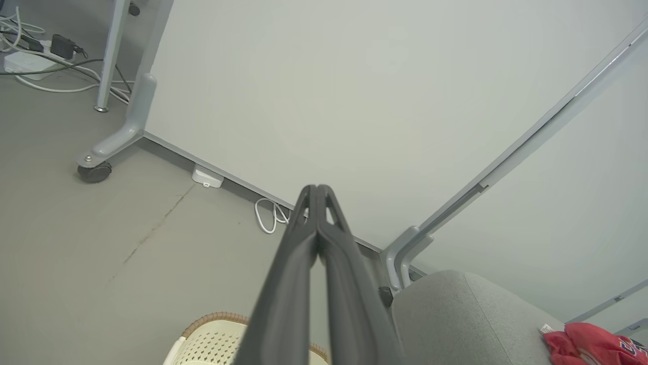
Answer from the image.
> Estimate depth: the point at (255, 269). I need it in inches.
I'd estimate 26.5 inches.
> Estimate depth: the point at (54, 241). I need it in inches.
I'd estimate 17.8 inches.
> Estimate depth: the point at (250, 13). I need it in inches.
I'd estimate 22.2 inches.
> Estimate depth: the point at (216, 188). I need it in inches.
I'd estimate 31.9 inches.
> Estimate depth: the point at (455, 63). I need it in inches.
I'd estimate 24.3 inches.
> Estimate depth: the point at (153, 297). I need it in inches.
I'd estimate 19.1 inches.
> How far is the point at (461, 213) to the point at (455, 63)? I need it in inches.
Straight line: 20.2 inches.
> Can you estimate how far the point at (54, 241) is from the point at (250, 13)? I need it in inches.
They're about 24.7 inches apart.
